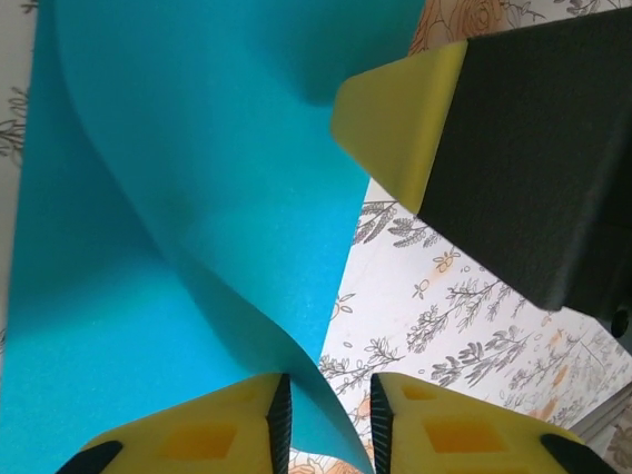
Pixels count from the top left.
- gap between jaw tips and the thin cyan-blue paper sheet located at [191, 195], in metres?
- 0.058 m
